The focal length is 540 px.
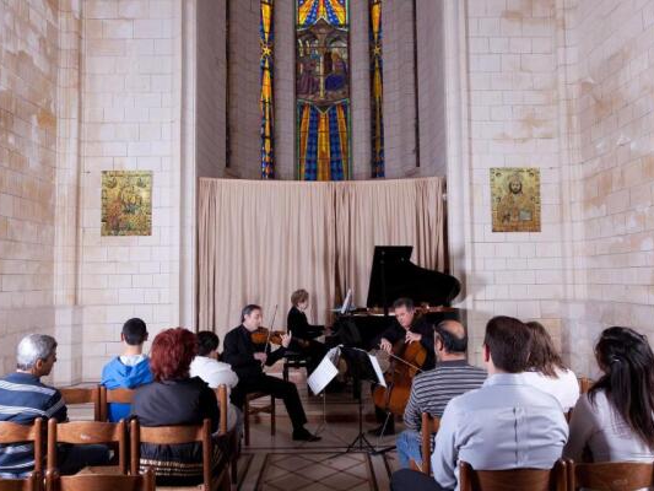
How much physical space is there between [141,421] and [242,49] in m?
9.32

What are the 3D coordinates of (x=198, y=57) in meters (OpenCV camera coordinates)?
(-1.86, -2.72, 7.88)

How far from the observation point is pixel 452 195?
299 inches

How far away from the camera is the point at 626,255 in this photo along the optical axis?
604cm

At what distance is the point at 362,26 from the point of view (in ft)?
38.0

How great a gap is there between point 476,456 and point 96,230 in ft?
21.8

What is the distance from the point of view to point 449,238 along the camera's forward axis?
7635 millimetres

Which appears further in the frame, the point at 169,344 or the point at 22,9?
the point at 22,9

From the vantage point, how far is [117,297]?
290 inches

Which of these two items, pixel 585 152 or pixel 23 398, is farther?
pixel 585 152

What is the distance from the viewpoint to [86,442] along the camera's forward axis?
2547 millimetres

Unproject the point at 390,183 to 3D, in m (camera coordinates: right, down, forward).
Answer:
(0.94, -0.92, 8.01)

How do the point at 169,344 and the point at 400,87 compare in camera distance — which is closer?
the point at 169,344

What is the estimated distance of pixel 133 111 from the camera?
24.7 feet

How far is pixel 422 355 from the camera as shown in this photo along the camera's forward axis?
4066 mm

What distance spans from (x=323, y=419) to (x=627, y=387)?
12.5ft

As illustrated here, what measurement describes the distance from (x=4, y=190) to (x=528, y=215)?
6450 mm

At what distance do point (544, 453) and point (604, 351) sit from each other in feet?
1.69

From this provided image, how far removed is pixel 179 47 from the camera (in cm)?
756

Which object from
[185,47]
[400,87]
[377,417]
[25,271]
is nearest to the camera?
[377,417]

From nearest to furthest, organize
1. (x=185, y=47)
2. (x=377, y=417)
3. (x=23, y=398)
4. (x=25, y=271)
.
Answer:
(x=23, y=398), (x=377, y=417), (x=25, y=271), (x=185, y=47)

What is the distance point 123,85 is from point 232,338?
178 inches

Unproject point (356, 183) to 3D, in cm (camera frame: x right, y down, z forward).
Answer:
(44, -92, 805)
